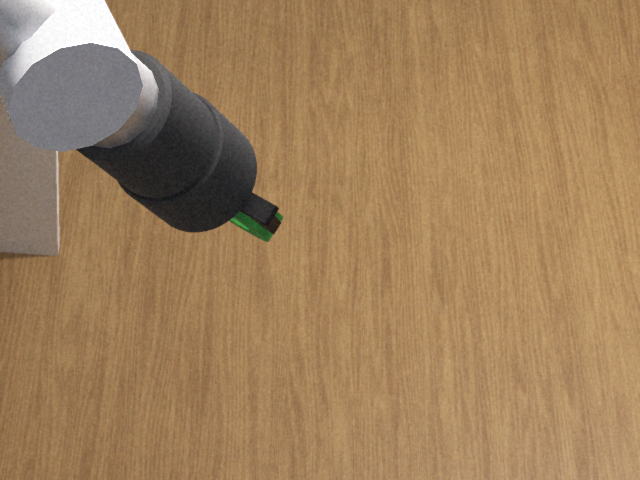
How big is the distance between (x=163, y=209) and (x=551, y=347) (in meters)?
1.36

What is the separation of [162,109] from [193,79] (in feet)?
5.56

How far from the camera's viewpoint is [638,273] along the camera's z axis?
2.40 metres

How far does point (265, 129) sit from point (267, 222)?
152.5 centimetres

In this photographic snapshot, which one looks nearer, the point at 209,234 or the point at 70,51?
the point at 70,51

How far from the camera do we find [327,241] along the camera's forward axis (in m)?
2.38

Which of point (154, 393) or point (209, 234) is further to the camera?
point (209, 234)

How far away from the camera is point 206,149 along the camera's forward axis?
97.0 cm

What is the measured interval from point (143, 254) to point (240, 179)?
1.33 m

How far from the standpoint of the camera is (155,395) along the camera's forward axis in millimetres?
2141

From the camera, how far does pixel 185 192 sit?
38.56 inches

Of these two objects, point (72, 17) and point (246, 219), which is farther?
point (246, 219)

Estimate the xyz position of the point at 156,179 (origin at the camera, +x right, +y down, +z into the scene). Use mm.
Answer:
(-97, -36, 956)

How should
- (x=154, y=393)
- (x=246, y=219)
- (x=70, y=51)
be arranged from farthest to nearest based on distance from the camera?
(x=154, y=393) > (x=246, y=219) > (x=70, y=51)

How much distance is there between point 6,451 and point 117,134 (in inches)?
48.04

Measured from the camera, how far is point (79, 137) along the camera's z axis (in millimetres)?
870

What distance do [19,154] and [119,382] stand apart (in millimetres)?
333

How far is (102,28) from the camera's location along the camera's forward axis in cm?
84.4

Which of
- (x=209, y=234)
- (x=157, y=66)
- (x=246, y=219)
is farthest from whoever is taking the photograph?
(x=209, y=234)

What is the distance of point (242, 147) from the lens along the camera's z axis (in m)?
1.01

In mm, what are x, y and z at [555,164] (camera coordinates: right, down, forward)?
(372, -119, 2549)

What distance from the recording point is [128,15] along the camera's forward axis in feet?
8.86

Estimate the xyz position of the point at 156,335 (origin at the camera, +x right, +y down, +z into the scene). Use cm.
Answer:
(-22.4, 13.1, 221.5)
